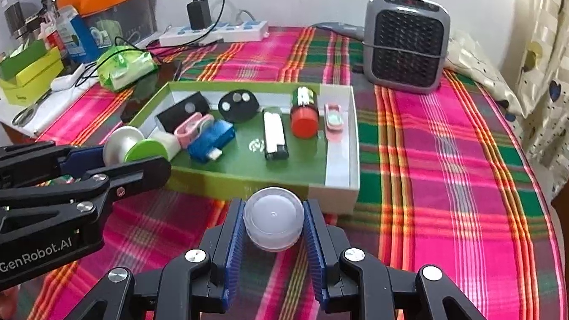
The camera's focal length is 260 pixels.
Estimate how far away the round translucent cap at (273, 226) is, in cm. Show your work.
Actual size ≈ 3.0 cm
Edges: (273, 187), (273, 252)
Size in the image = 252 − 187 = 65 px
Distance from the camera = focal length × actual size ÷ size in the image = 260 × 3.0 ÷ 65 = 12.0 cm
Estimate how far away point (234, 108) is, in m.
0.295
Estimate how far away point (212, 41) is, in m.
0.518
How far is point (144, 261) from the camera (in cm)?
17.6
